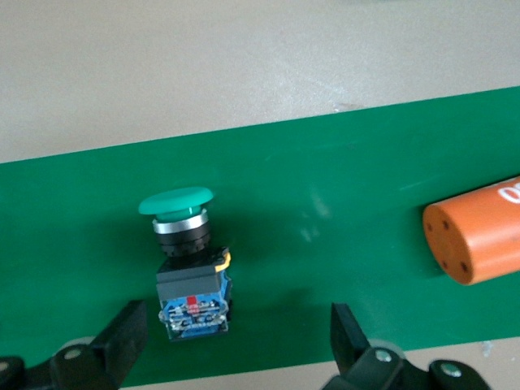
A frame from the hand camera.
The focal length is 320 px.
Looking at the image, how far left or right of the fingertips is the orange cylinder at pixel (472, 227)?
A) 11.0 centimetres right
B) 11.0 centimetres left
A) 11.0 centimetres right

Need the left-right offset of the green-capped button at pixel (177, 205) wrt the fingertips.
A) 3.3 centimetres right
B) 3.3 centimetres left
B) 3.3 centimetres left

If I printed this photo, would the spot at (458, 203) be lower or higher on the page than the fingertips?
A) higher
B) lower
A) higher

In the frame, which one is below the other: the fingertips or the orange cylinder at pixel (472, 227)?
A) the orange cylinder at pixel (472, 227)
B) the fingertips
B) the fingertips

